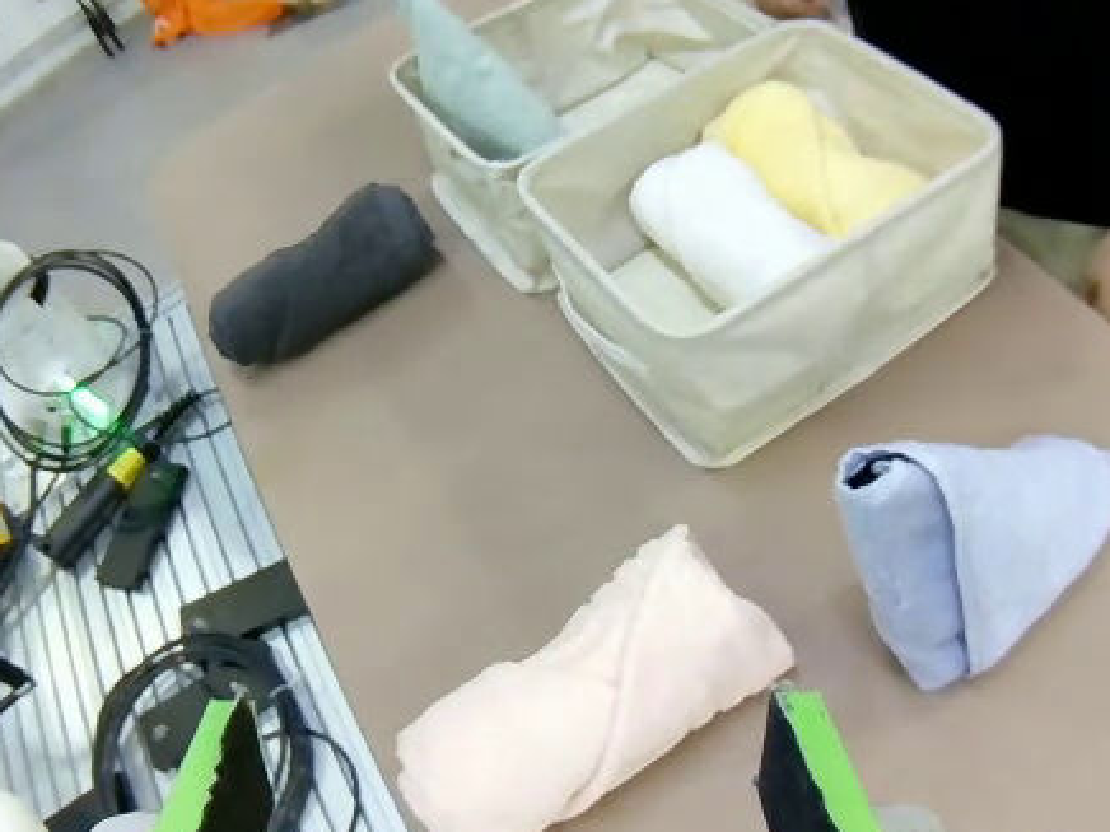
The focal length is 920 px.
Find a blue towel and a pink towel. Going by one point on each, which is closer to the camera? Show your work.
Blue towel: at (971, 538), depth ≈ 39.3 cm
Pink towel: at (665, 650), depth ≈ 47.5 cm
Comparison: 39.3 < 47.5
Closer: blue towel
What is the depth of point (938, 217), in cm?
53.5
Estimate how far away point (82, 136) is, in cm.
324.6
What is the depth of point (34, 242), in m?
2.875
